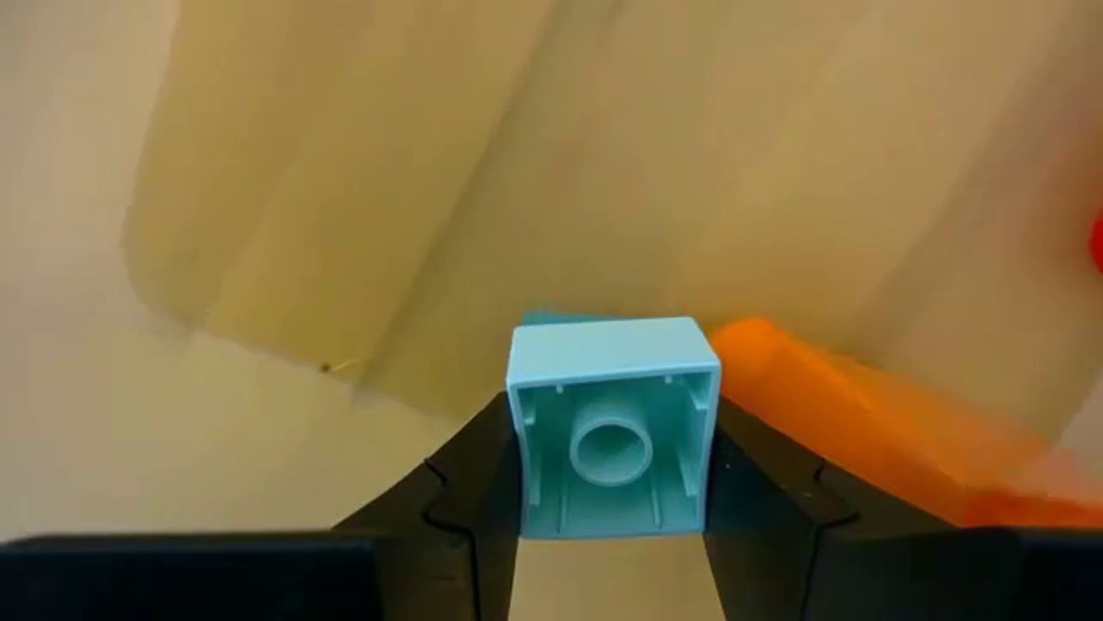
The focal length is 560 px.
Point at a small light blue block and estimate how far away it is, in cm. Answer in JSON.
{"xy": [607, 395], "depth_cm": 9.2}
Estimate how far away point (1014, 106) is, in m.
0.13
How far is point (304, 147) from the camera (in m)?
0.13
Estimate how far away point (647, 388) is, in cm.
9.2
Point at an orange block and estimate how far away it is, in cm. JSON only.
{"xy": [779, 382], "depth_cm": 13.0}
